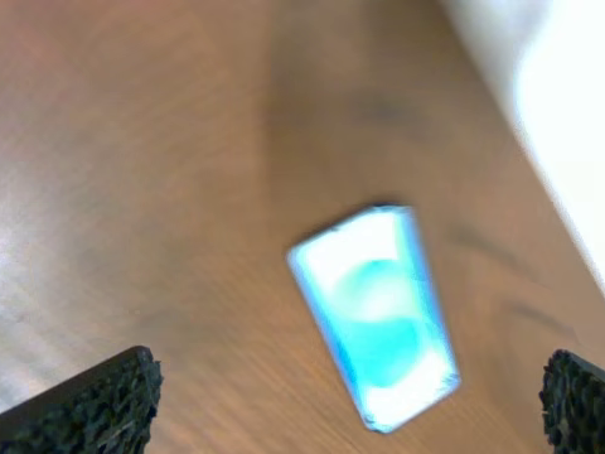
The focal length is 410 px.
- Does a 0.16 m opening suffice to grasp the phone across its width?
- yes
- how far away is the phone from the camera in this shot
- ~0.259 m
